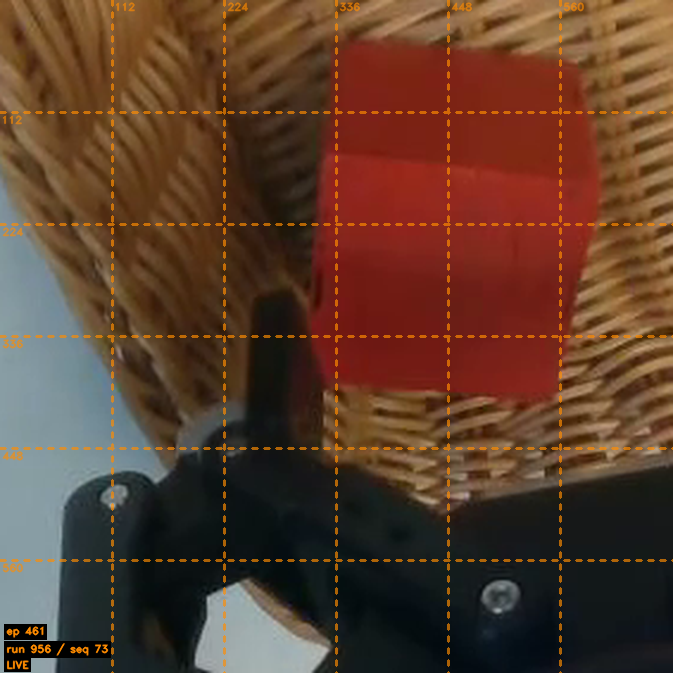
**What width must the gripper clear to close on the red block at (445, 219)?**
Around 1.9 inches

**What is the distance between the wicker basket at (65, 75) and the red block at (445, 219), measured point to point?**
Around 2.8 inches

